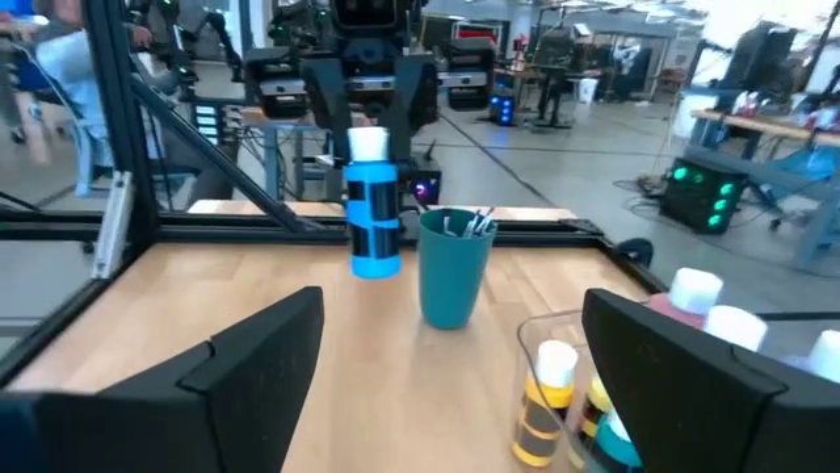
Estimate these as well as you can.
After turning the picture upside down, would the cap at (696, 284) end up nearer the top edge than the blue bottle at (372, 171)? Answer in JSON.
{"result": "yes"}

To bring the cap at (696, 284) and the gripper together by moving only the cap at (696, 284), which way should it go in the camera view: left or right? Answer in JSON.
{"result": "left"}

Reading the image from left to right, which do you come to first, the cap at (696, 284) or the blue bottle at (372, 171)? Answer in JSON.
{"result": "the blue bottle"}

